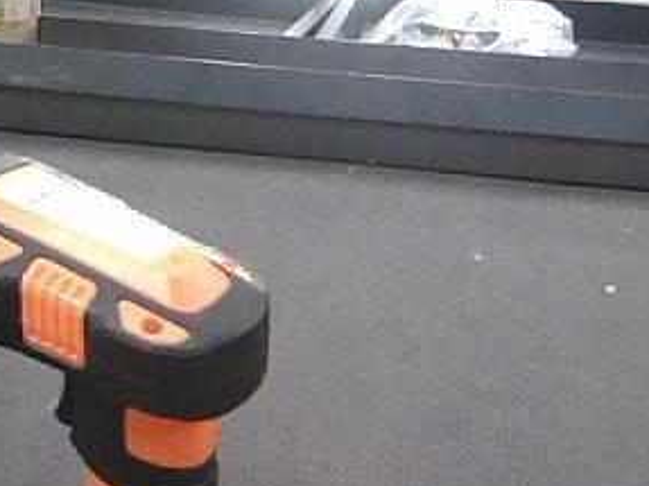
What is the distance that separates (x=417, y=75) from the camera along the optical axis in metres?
1.175

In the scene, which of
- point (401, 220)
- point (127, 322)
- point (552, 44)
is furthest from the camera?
point (552, 44)

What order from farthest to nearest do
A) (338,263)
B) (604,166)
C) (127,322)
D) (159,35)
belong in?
(159,35), (604,166), (338,263), (127,322)

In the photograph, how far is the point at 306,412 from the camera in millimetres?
578

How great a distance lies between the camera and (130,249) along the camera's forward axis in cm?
33.5

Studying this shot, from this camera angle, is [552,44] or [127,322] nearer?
[127,322]

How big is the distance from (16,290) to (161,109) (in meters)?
0.664

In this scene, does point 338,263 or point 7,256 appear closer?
point 7,256

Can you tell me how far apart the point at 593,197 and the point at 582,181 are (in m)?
0.033

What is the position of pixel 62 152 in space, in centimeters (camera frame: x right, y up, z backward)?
(-22.1, 7.6, -95.2)

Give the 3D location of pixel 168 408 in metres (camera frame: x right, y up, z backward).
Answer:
(-0.045, -0.047, -0.319)

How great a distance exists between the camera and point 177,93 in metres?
0.958

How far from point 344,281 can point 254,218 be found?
4.82 inches

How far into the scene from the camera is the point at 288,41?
1.193m

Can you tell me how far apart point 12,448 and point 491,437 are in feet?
0.771

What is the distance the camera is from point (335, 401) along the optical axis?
589 mm

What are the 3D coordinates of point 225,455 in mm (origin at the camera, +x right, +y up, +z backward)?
(-48, -103, -537)

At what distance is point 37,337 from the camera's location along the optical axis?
0.322 metres

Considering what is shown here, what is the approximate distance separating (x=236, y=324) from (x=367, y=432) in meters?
0.249

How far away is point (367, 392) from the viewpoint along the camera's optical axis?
598mm

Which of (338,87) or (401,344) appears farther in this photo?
(338,87)

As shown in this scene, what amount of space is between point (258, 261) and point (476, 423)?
23.7 cm

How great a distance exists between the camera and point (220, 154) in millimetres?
965
